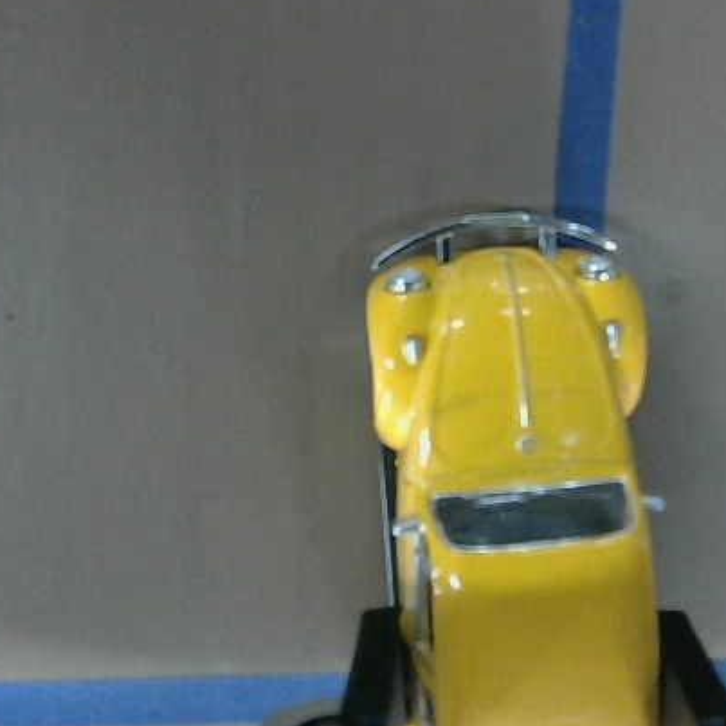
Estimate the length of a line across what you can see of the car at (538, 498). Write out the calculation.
Actual size ≈ 4.2 cm
Endpoints: (390, 504), (642, 494)
Size in the image = √((642 − 390)² + (504 − 494)²) = 252 px
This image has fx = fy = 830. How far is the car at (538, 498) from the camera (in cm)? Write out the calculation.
Distance = focal length × actual size / size in the image = 830 × 4.2 / 252 = 13.8 cm
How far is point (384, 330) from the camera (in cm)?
13.9
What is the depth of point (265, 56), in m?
0.15
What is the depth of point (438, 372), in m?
0.13
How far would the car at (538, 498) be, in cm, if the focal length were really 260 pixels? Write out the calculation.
Distance = focal length × actual size / size in the image = 260 × 4.2 / 252 = 4.3 cm
